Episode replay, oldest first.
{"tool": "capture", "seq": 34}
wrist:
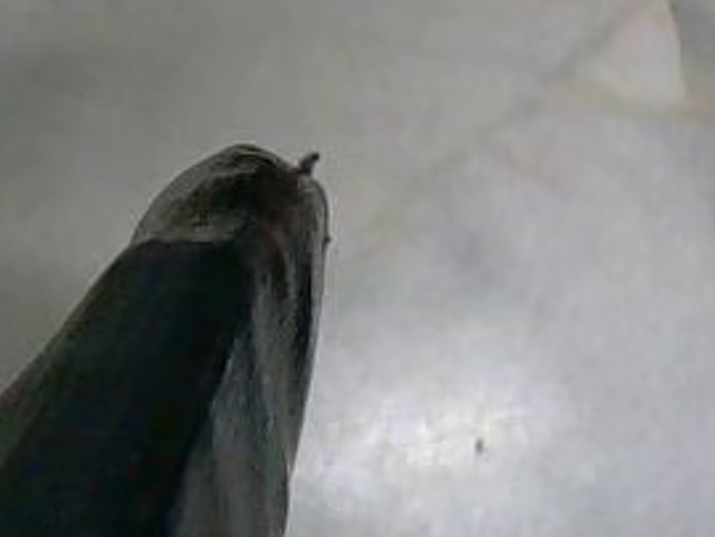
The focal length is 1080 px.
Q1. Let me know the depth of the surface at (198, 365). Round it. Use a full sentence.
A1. The camera's distance to the surface at (198, 365) comes out to 7 cm.

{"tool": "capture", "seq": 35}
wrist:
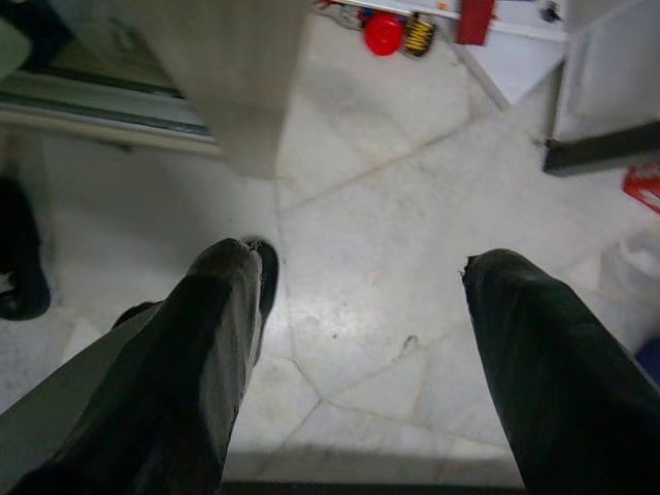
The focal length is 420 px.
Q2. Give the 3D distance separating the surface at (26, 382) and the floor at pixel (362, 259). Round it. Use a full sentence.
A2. The Euclidean distance from the surface at (26, 382) to the floor at pixel (362, 259) measures 50 cm.

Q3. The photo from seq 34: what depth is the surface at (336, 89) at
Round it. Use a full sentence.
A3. The camera's distance to the surface at (336, 89) comes out to 62 cm.

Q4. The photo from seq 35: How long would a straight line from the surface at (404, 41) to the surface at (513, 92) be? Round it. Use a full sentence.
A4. The actual distance between the surface at (404, 41) and the surface at (513, 92) is close to 18 cm.

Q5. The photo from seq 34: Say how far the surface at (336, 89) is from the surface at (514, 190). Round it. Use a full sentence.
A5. Measured in 3D, the distance from the surface at (336, 89) to the surface at (514, 190) is 12 cm.

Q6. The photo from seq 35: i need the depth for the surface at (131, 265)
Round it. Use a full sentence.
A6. Judging by eye, the surface at (131, 265) is 59 cm from the camera.

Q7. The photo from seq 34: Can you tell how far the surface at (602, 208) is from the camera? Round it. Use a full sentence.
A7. The camera is separated from the surface at (602, 208) by 63 cm.

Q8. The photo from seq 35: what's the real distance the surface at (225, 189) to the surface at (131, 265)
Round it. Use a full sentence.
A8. The surface at (225, 189) and the surface at (131, 265) sit about 17 cm from each other.

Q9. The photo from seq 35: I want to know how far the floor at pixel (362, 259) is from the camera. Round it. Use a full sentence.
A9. From the lens, the floor at pixel (362, 259) is about 63 cm away.

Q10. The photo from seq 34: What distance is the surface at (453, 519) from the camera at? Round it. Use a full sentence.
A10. The camera sees the surface at (453, 519) at a depth of 63 cm.

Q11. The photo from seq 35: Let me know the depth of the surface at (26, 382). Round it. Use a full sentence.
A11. The estimated depth of the surface at (26, 382) from the camera is 58 cm.

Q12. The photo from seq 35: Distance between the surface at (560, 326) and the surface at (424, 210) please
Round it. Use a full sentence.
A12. The estimated distance from the surface at (424, 210) to the surface at (560, 326) is 59 cm.

